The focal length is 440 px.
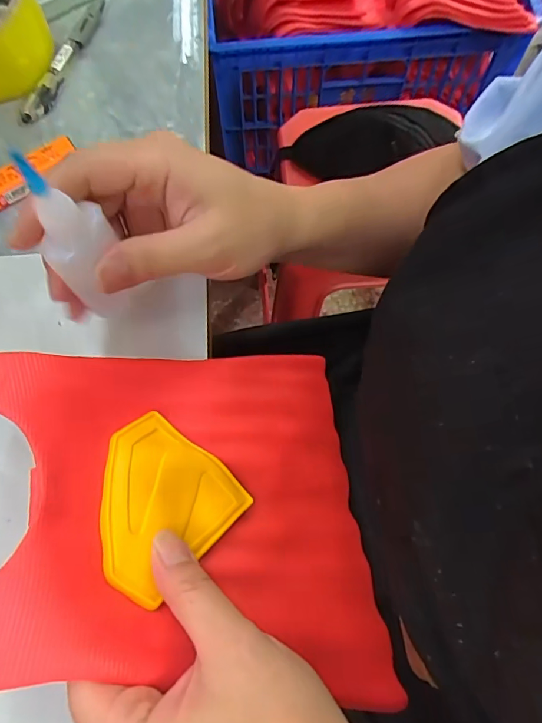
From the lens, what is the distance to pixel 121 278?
0.19 meters

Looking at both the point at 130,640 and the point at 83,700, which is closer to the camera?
the point at 83,700

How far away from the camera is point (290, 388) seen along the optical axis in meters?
0.27

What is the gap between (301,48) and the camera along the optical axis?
89.8cm

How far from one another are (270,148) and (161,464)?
106.1 cm

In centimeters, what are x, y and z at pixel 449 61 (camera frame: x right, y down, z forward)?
(35.4, -59.5, 96.4)

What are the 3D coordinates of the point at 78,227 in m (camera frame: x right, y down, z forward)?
(-0.080, -0.054, 0.181)

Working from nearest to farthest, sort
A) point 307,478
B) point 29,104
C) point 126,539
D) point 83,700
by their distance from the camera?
point 83,700 < point 126,539 < point 307,478 < point 29,104

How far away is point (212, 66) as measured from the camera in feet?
3.06

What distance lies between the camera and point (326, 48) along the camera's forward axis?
2.985ft

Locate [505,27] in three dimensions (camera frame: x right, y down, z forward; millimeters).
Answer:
(436, -617, 911)

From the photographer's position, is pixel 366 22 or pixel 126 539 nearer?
pixel 126 539

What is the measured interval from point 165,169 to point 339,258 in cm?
12.9

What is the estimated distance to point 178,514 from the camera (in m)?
0.19

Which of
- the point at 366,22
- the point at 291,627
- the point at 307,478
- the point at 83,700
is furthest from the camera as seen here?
the point at 366,22

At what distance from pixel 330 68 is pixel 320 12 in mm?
90

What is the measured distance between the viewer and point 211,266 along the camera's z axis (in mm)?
209

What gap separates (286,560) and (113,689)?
0.334 ft

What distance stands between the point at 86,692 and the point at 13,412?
0.11 metres

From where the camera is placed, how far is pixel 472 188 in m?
0.19

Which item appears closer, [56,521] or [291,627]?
[56,521]

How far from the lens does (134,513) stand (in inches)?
7.18

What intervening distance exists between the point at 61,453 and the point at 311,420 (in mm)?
146
